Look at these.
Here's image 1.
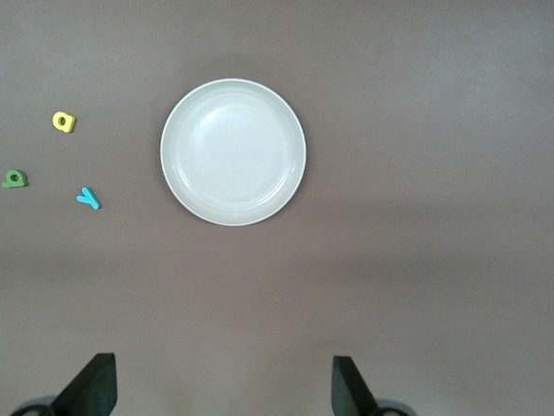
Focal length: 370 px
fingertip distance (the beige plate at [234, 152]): 39.6 cm
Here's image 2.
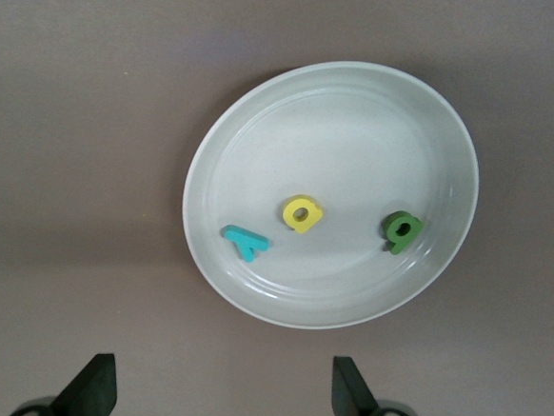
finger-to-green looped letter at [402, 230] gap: 17.9 cm
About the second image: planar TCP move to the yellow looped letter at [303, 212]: 5.0 cm right, 5.9 cm up
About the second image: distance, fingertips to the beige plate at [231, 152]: 13.6 cm
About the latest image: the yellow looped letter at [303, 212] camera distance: 27.1 cm
